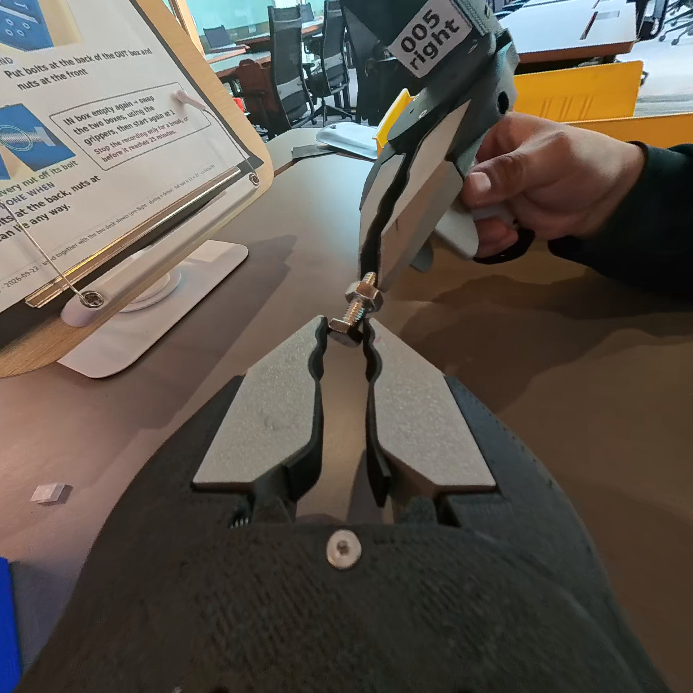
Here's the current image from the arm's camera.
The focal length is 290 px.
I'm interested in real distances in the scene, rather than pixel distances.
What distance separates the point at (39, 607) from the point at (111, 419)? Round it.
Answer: 12 cm
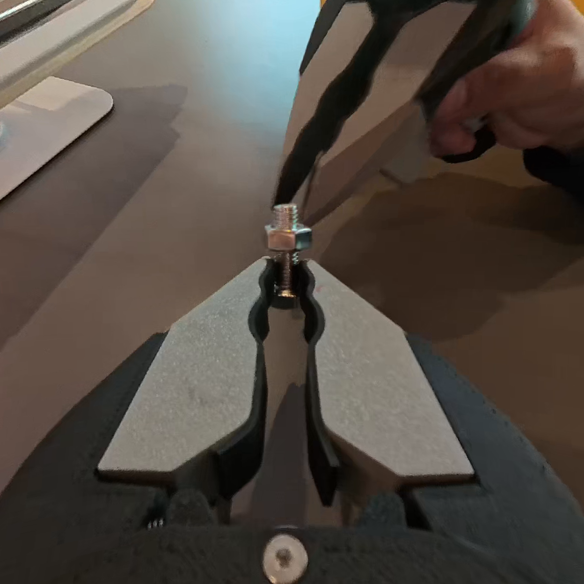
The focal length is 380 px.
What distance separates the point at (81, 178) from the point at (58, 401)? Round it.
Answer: 17 cm
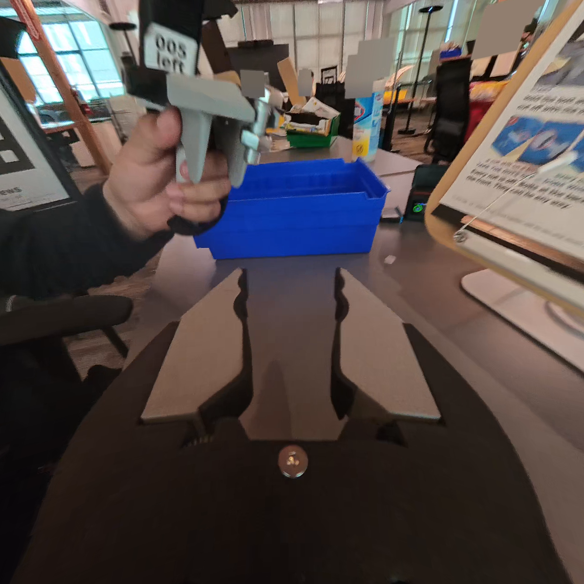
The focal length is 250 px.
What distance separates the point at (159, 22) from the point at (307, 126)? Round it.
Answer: 89 cm
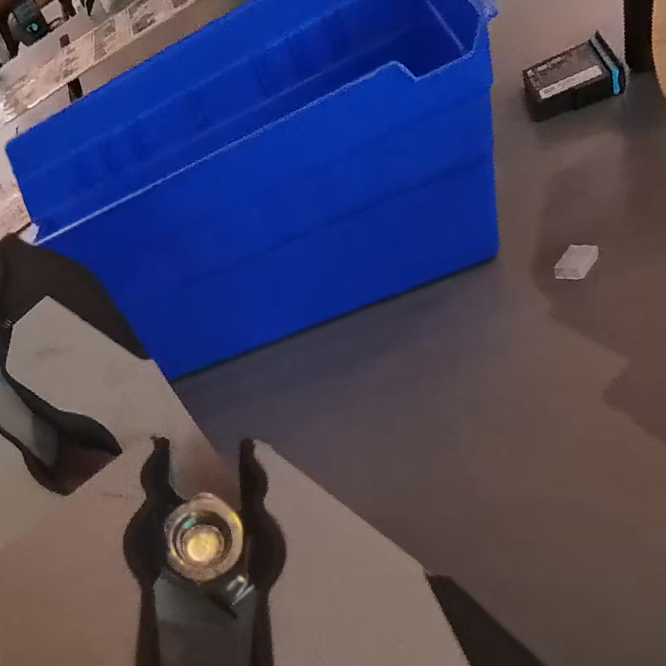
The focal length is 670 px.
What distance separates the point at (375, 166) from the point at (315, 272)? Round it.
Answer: 5 cm
